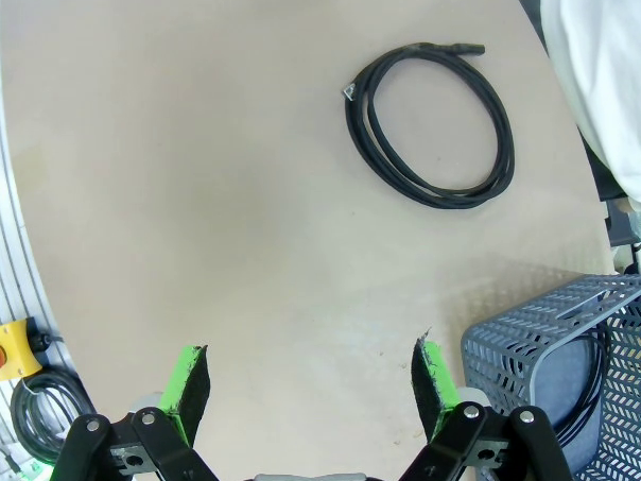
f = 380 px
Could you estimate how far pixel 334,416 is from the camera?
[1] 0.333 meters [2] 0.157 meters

[1]

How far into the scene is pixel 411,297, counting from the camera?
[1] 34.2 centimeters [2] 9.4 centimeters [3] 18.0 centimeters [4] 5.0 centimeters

[1]

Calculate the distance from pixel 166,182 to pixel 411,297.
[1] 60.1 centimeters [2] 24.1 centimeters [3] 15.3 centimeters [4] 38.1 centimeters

[2]

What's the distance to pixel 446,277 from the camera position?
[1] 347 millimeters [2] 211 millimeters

[1]

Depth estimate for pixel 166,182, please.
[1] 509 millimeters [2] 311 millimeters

[2]

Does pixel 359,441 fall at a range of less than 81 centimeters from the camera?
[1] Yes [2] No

[1]

